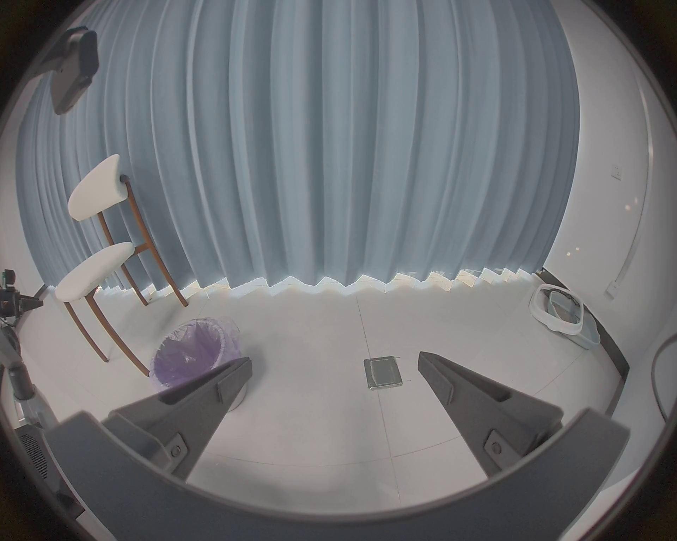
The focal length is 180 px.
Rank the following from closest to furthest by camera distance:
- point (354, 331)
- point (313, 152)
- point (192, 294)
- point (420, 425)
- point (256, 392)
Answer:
1. point (420, 425)
2. point (256, 392)
3. point (313, 152)
4. point (354, 331)
5. point (192, 294)

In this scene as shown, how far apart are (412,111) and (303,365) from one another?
0.974 m

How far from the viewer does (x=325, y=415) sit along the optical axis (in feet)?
1.477

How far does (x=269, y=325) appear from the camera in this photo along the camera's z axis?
743 mm

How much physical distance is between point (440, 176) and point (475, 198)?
197 mm

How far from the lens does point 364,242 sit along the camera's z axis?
2.686 feet

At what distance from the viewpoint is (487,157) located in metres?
0.532

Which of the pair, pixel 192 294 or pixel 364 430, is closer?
pixel 364 430

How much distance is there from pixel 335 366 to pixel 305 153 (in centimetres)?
76.5

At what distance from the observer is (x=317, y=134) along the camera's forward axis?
1.818 feet

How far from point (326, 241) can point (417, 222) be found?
0.407 m

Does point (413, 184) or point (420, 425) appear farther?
point (413, 184)

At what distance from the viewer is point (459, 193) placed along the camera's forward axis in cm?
64.0

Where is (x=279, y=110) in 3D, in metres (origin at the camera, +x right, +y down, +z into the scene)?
(-0.205, -0.566, 0.505)

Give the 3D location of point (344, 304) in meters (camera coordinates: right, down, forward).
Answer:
(0.031, 0.160, 0.857)

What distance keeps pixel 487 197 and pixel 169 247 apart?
1.570 m

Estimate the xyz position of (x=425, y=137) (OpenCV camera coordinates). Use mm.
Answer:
(320, -483, 536)

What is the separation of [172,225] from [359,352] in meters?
1.065

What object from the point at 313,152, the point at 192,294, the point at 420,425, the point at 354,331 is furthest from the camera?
the point at 192,294

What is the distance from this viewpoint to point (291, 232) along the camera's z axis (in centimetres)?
80.1

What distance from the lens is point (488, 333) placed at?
621mm

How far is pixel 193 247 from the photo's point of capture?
769mm

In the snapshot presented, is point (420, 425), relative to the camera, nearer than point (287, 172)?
Yes
